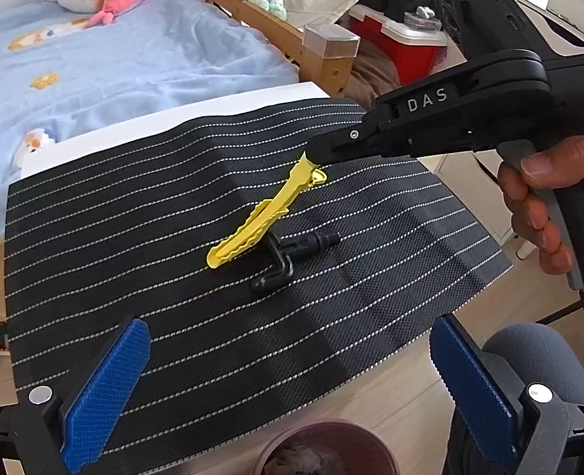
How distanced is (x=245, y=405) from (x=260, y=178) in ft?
0.66

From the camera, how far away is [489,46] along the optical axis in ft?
0.43

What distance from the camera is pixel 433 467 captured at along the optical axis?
0.58 metres

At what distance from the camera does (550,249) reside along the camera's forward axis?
0.14m

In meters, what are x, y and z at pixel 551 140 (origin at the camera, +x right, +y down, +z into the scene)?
(0.125, -0.045, 0.128)

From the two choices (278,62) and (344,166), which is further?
(278,62)

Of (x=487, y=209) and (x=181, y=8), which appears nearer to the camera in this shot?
(x=181, y=8)

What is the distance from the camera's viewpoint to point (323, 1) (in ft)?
3.62

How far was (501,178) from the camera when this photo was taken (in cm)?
15.7

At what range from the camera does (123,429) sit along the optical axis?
175mm

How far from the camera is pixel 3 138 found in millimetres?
404

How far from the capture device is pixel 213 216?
0.28 m

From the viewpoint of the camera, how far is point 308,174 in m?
0.23

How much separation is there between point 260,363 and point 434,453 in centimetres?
63.4

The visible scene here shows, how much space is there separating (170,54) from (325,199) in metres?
0.53

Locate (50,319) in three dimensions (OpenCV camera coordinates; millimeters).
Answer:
(-179, 62, 208)

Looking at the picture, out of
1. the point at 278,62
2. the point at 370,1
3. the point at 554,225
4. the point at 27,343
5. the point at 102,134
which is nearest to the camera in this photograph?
the point at 554,225

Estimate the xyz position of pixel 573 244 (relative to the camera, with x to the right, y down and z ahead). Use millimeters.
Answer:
(142, 5, 134)

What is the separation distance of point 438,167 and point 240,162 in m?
0.99

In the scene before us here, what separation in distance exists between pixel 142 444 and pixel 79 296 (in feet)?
0.39

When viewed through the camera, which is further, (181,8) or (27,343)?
(181,8)

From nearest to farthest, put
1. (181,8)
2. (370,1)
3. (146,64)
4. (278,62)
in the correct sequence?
(278,62), (146,64), (181,8), (370,1)

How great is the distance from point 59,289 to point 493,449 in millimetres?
279
